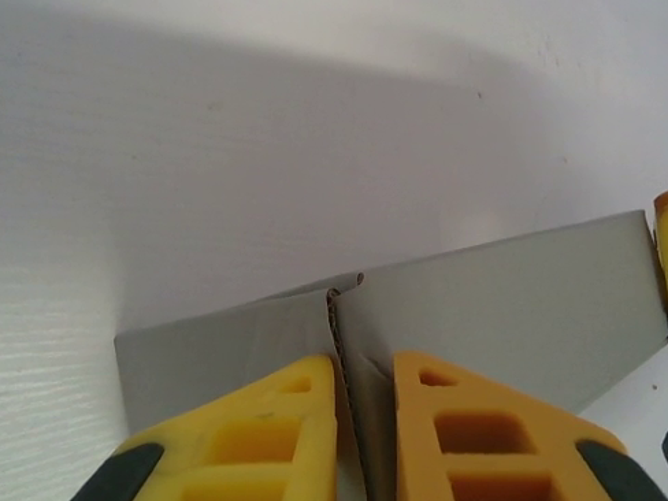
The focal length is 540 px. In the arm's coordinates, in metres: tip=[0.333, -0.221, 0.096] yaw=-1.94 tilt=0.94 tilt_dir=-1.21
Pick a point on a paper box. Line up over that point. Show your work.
Paper box: at (507, 303)
Going straight down, the gripper lands at: (232, 351)
Offset right in the image: about 0.042 m
Offset up in the image: about 0.011 m
Image right, in the arm's axes = (cos(yaw), sin(yaw)) = (cos(-1.94), sin(-1.94)) = (-0.361, -0.933)
Image up, in the arm's axes = (-sin(yaw), cos(yaw)) = (0.933, -0.361)
Move = offset right * image right + offset up * image up = 0.042 * (-0.361, -0.933) + 0.011 * (0.933, -0.361) = (-0.005, -0.043) m
Goal = tip + move = (0.333, -0.221) + (-0.005, -0.043) = (0.328, -0.264) m
Length of the move = sqrt((-0.005)^2 + (-0.043)^2) = 0.043 m
Lined up to begin with (within 0.02 m)? 0.043 >= 0.02, so no
